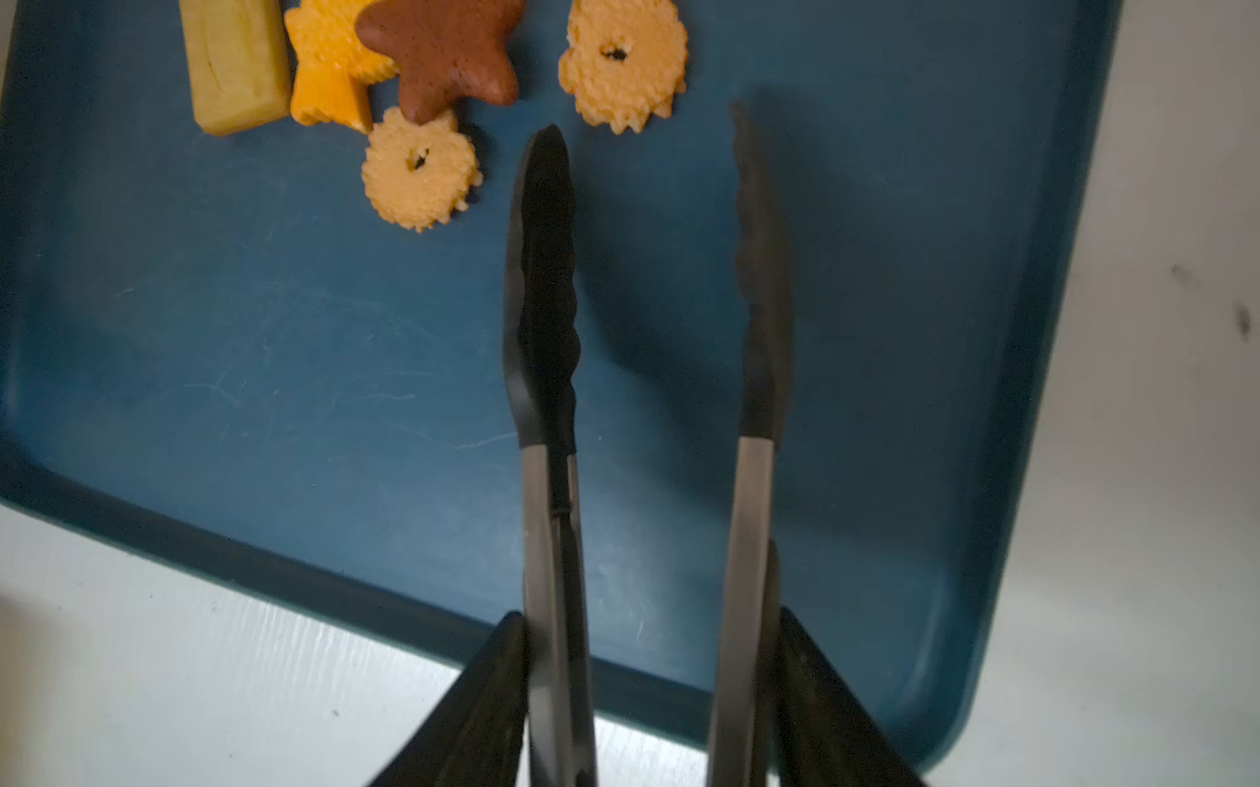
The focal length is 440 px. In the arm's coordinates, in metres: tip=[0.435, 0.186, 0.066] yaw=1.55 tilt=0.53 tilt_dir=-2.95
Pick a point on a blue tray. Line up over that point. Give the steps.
Blue tray: pixel (273, 340)
Going straight down, the gripper lands at: (661, 561)
Error right in the picture ≈ -0.144 m
Error up in the picture ≈ 0.069 m
Picture right, in the arm's axes = (cos(yaw), sin(yaw)) = (cos(1.55), sin(1.55)) = (0.021, 1.000)
Picture up, in the arm's axes = (-sin(yaw), cos(yaw)) = (-1.000, 0.021)
Move = error right × picture right + error up × picture up = -0.144 × (0.021, 1.000) + 0.069 × (-1.000, 0.021) = (-0.072, -0.143) m
New position = tip + move = (0.435, 0.186) + (-0.072, -0.143) = (0.363, 0.043) m
Length of the move = √((-0.072)² + (-0.143)²) = 0.160 m
Lined up to begin with (within 0.02 m)? 0.160 ≥ 0.02, so no
